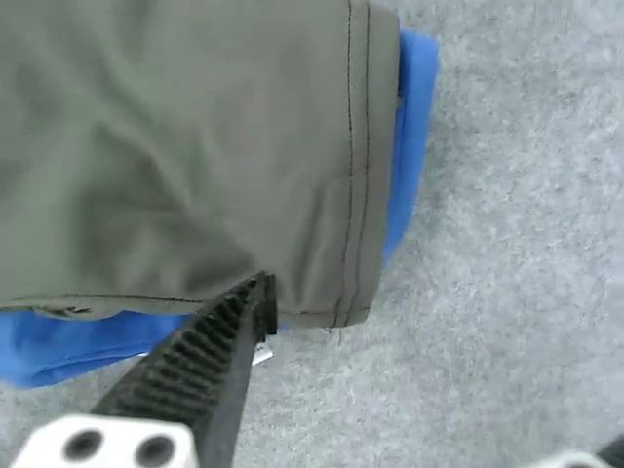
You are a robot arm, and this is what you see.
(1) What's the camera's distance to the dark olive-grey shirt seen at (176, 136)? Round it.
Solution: The camera is 20 centimeters from the dark olive-grey shirt seen at (176, 136).
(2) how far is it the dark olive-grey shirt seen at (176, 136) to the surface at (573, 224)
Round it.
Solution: ~26 centimeters
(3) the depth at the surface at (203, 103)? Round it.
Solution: About 19 centimeters from the camera.
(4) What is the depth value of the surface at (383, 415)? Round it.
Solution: 30 centimeters.
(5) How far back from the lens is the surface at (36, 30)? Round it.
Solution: 19 centimeters.
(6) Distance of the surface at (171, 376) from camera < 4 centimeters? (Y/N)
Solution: N
